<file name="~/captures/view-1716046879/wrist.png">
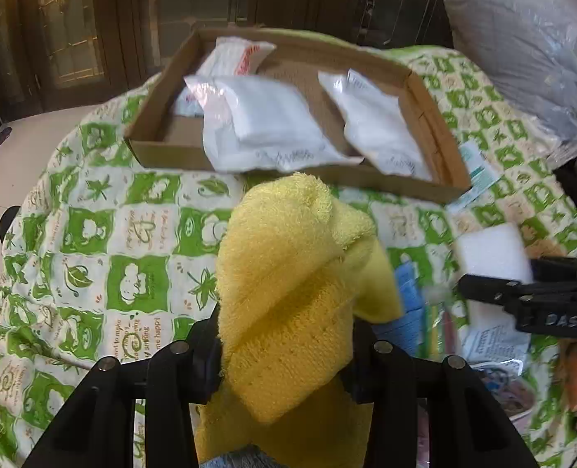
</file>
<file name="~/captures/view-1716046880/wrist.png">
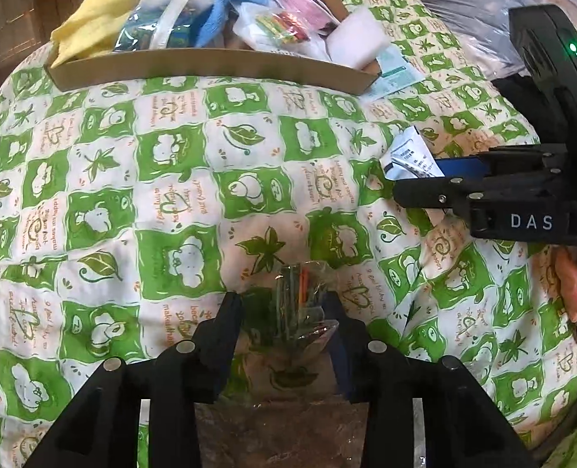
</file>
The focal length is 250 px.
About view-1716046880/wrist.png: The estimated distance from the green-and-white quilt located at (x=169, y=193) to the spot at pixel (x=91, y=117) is 3.8 inches.
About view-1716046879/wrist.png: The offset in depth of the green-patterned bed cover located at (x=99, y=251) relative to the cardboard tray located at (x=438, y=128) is -4.0 inches.
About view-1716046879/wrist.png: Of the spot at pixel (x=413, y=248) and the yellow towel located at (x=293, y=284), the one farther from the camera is the spot at pixel (x=413, y=248).
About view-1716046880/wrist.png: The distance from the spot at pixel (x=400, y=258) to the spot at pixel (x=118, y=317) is 6.8 inches.
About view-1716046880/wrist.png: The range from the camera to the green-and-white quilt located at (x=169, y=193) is 5.1 inches.
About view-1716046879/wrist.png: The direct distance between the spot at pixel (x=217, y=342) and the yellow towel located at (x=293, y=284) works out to 1.4 inches.
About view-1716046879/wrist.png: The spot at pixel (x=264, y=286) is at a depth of 3.2 inches.
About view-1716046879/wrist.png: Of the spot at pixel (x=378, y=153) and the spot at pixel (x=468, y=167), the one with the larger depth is the spot at pixel (x=468, y=167).
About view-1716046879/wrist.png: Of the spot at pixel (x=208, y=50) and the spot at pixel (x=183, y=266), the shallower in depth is the spot at pixel (x=183, y=266).
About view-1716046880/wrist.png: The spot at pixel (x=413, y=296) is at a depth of 6.2 inches.
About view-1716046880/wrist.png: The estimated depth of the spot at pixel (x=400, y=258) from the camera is 6.4 inches.
